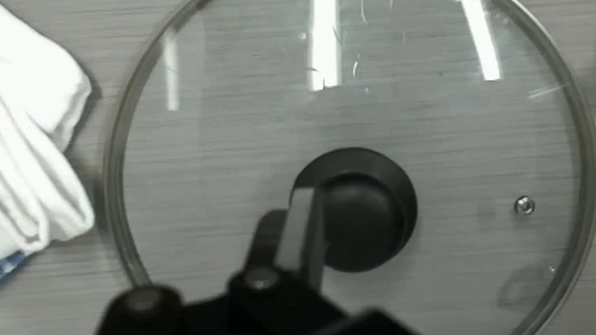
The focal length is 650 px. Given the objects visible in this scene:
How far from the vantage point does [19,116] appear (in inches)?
12.95

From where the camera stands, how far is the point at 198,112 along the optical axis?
33.7cm

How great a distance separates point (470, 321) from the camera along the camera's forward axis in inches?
13.67

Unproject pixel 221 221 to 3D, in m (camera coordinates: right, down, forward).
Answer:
(-0.039, 0.028, 0.350)

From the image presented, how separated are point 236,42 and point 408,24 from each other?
0.085 meters

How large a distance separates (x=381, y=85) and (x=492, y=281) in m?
0.120

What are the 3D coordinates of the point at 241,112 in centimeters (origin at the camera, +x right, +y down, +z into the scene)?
(-2.8, -2.8, 33.4)

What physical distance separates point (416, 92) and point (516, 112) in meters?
0.051

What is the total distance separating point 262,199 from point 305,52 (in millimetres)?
79

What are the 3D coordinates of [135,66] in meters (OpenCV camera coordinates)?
(-0.078, -0.050, 0.330)

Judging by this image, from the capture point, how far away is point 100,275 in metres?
0.367

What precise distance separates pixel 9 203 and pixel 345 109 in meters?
0.160

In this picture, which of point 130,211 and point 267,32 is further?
point 130,211

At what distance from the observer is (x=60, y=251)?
0.366m

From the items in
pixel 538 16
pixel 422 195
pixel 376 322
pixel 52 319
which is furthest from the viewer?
pixel 52 319

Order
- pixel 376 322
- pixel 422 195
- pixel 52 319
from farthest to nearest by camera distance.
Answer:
1. pixel 52 319
2. pixel 422 195
3. pixel 376 322

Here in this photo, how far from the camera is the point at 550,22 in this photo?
0.304 metres

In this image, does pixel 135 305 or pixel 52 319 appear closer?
pixel 135 305

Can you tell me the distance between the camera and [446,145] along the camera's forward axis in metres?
0.325

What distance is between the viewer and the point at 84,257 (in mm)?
365

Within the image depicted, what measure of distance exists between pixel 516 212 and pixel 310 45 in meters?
0.136

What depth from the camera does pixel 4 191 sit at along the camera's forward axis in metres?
0.313

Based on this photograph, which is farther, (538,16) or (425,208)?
(425,208)
